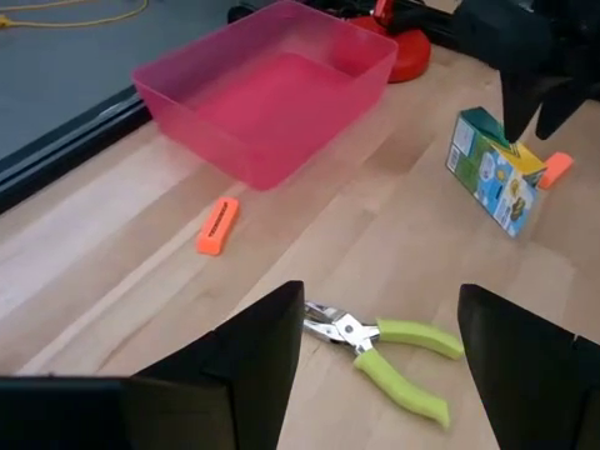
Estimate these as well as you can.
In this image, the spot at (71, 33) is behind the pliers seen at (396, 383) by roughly 2.182 meters.
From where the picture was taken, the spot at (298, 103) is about 0.512 meters away.
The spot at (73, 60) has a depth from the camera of 2.274 meters.
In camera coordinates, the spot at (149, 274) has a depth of 0.358 meters.
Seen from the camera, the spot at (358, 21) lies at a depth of 0.579 meters.
